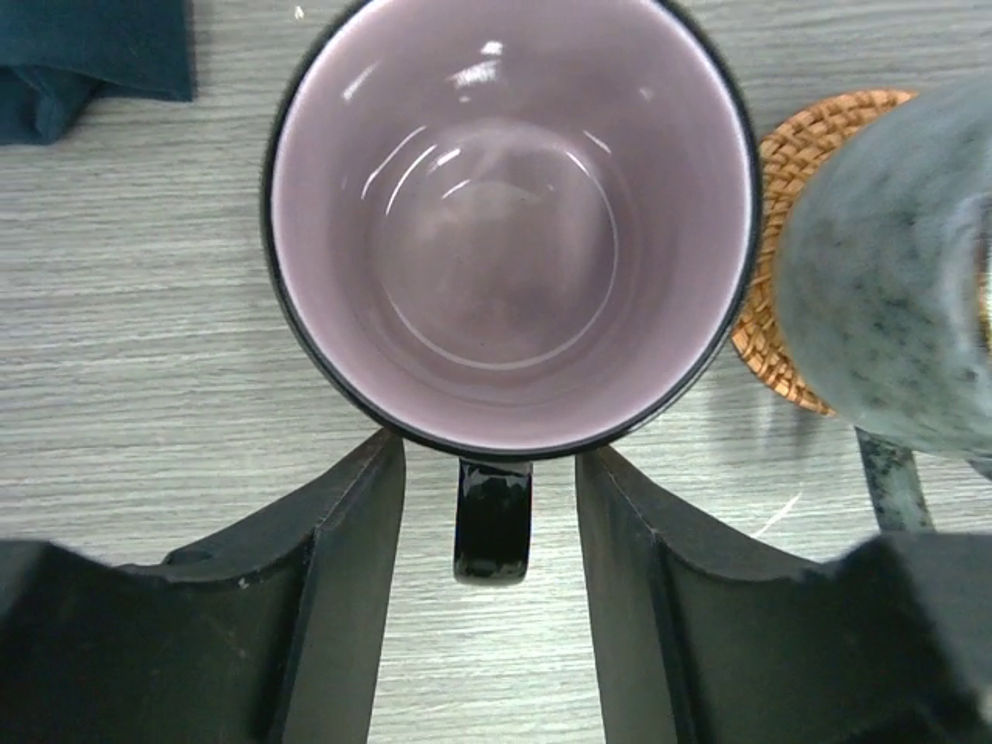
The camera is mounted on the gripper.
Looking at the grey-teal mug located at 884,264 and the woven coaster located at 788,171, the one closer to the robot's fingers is the grey-teal mug.
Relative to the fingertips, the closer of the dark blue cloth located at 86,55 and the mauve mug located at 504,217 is the mauve mug.
